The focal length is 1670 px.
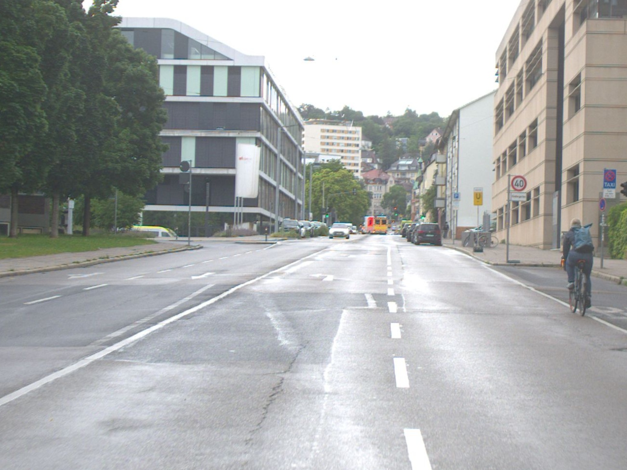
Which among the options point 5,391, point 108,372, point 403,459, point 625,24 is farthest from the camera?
point 625,24

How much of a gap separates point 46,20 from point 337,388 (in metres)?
55.8

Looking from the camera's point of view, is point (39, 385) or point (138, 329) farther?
point (138, 329)

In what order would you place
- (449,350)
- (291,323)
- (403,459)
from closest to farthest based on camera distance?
(403,459), (449,350), (291,323)

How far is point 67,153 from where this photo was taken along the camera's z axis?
77977mm

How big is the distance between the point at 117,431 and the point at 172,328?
10.3 metres

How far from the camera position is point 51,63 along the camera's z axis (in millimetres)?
68227

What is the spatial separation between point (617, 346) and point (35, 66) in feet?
163

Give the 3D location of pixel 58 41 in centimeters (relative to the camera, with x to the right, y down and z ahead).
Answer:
(-1071, -808, 6982)

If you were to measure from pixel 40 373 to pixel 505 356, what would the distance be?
5.58 m

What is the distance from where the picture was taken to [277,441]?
11.3 meters

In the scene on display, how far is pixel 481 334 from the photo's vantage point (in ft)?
71.9

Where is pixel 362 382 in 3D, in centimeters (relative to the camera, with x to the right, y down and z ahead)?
(46, 135, 1538)

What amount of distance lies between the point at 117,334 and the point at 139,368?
469 cm

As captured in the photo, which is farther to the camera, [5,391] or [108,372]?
[108,372]

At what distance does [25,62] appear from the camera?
221 ft

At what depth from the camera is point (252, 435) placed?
38.1 ft

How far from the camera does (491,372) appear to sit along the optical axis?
1676 cm

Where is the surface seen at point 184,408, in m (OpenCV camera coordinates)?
(-1.04, 1.39, 13.40)

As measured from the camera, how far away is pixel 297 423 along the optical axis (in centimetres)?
1235

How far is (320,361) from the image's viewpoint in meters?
17.5

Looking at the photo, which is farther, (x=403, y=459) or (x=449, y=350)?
(x=449, y=350)

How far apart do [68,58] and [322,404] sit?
214ft
